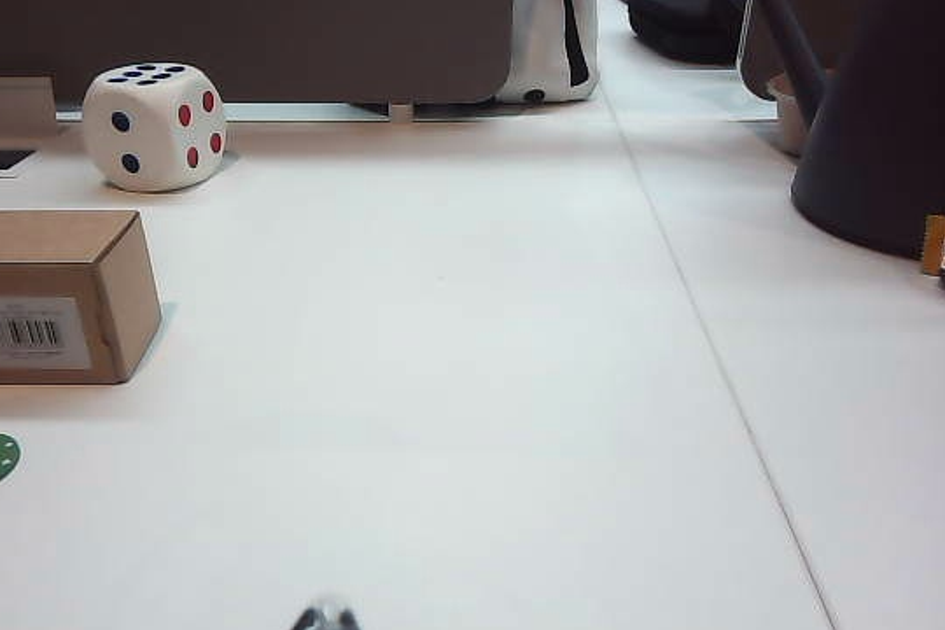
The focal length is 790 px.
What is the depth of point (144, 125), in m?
0.589
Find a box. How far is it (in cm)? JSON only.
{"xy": [20, 296], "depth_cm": 37.6}
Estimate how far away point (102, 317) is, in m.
0.380
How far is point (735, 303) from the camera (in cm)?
44.9
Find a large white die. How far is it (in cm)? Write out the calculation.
Location: (153, 116)
Edges: (83, 126), (224, 126)
Size in pixels = 224 − 83 = 141 px
True size ≈ 10.6 cm
Distance = focal length × true size ÷ size in pixels = 790 × 10.6 ÷ 141 = 59.4 cm
